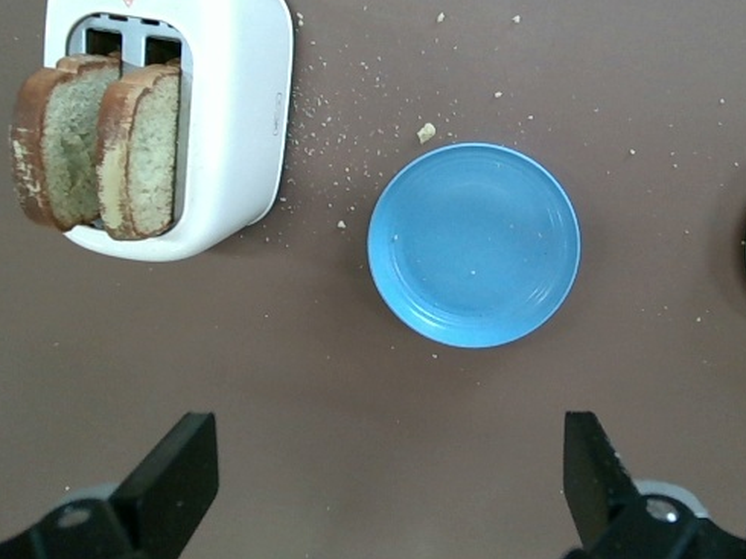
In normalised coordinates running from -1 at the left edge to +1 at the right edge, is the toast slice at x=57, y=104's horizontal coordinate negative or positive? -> negative
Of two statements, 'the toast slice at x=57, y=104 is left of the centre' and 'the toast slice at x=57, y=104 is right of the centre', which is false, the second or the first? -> the second
